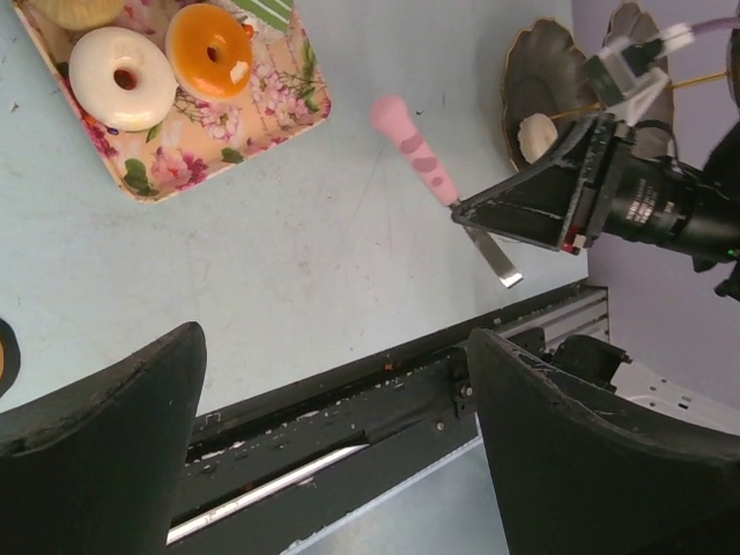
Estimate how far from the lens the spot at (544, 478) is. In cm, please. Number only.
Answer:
10
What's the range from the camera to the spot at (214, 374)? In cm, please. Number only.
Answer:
41
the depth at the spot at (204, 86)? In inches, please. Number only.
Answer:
14
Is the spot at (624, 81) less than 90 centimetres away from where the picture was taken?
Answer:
Yes.
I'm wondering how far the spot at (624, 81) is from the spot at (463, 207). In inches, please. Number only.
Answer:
6
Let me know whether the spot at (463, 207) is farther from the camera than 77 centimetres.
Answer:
No.
